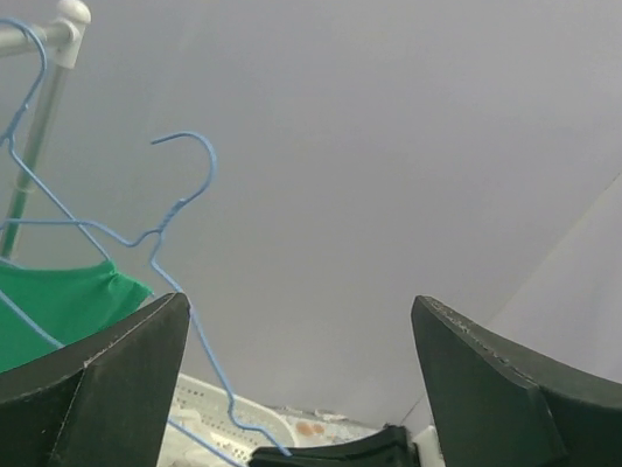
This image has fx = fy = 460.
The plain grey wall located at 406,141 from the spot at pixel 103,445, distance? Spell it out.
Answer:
Seventy-three centimetres
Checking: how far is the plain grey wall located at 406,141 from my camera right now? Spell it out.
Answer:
Seventy-six centimetres
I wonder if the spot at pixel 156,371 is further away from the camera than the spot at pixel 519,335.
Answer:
No
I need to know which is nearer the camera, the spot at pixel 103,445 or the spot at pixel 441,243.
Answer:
The spot at pixel 103,445
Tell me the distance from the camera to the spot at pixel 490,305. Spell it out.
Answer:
One hundred one centimetres
